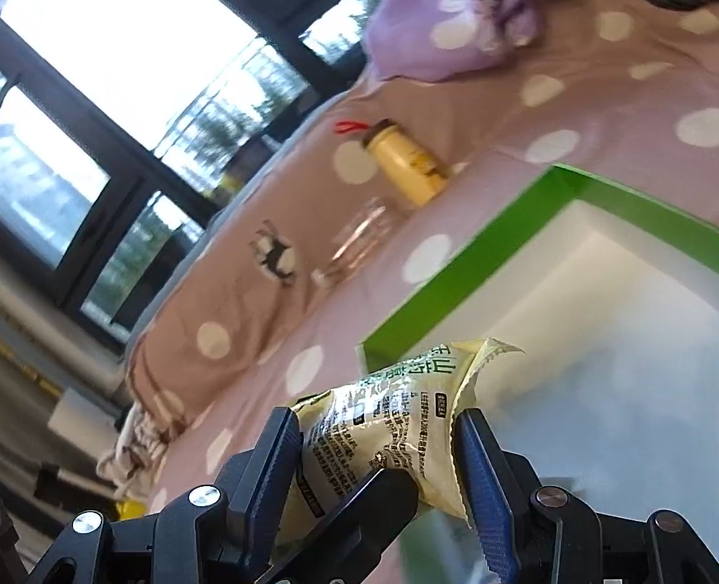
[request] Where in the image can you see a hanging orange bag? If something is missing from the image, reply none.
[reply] none
[request] Any pale snack bag in view?
[reply] yep
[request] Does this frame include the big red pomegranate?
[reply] nope
